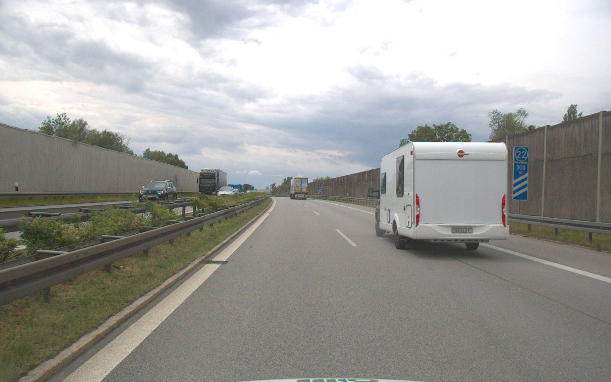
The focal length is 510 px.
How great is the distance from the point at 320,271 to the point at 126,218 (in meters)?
3.82

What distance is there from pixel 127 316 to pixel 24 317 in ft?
3.83

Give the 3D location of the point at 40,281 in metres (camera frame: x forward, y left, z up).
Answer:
(4.99, 2.63, -0.87)

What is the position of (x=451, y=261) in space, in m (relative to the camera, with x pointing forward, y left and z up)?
(10.91, -2.99, -1.49)

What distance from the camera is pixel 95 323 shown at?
210 inches

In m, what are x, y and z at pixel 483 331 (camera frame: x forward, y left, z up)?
(5.69, -1.91, -1.51)

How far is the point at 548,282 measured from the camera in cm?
871

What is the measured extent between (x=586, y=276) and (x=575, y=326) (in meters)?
4.02

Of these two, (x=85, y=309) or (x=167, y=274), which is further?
(x=167, y=274)

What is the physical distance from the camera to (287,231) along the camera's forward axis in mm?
18727

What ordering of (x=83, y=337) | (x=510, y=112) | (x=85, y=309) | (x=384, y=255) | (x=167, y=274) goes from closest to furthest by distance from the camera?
1. (x=83, y=337)
2. (x=85, y=309)
3. (x=167, y=274)
4. (x=384, y=255)
5. (x=510, y=112)

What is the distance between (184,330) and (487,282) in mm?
5358

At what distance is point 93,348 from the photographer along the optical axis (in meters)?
4.90

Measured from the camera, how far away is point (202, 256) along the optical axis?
435 inches

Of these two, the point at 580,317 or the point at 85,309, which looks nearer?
the point at 85,309

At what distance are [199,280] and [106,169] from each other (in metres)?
43.2

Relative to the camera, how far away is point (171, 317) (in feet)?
20.2

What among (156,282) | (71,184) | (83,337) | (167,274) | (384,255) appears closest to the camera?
(83,337)

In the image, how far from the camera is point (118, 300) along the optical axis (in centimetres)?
637

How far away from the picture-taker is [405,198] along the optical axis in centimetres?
1304

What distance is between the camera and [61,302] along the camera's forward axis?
5862 millimetres

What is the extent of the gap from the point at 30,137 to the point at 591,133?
3231cm

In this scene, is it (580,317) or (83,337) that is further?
(580,317)
